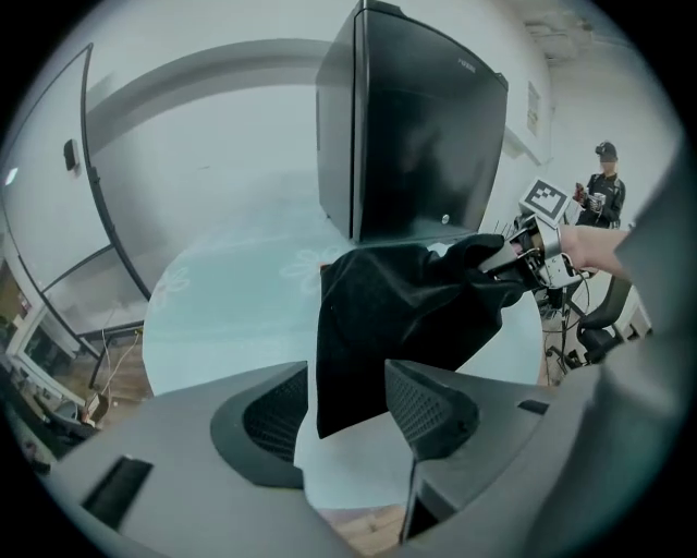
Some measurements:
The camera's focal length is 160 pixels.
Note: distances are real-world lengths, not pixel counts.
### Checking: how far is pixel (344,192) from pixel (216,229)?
roughly 48.8 centimetres

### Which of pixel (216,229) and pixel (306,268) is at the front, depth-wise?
pixel (306,268)

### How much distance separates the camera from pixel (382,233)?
roughly 30.9 centimetres

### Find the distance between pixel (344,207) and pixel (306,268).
roughly 15.1 centimetres

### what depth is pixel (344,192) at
roughly 30.6 centimetres

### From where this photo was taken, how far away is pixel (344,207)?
roughly 32.7 centimetres

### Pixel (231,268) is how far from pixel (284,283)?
roughly 14.1 centimetres

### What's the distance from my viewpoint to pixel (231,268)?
roughly 30.0 centimetres

